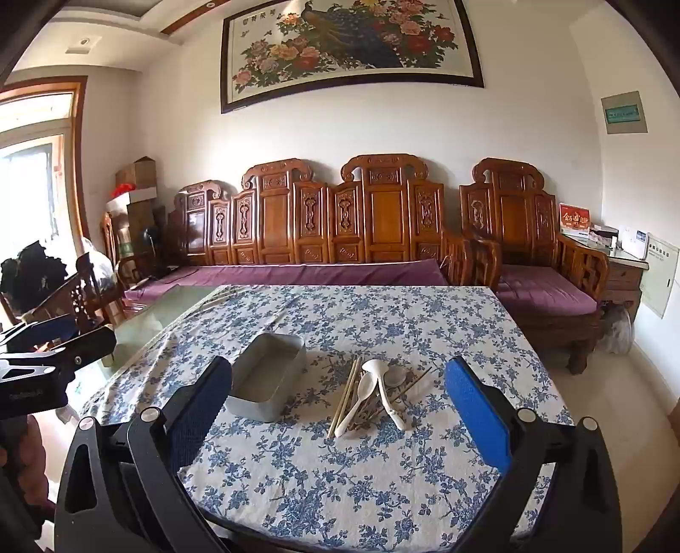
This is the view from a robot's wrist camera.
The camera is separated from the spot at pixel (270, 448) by 36 centimetres.
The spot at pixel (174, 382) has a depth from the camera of 50 centimetres.
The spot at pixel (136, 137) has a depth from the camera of 167 centimetres.
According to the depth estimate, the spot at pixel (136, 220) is 159 centimetres from the camera.
